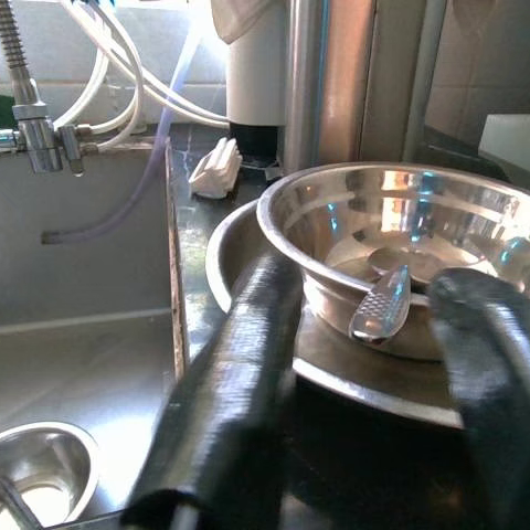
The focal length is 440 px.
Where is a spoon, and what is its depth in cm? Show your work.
Location: (382, 300)
Edges: (369, 293), (406, 321)
Apparent span = sqrt((406 - 369)**2 + (321 - 293)**2) = 46 px
True span ~ 1.6 cm
Distance = focal length * true span / apparent span = 440 * 1.6 / 46 = 15.3 cm
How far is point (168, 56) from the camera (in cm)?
47.8
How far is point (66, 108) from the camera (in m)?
0.475
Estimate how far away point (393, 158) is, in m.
0.347
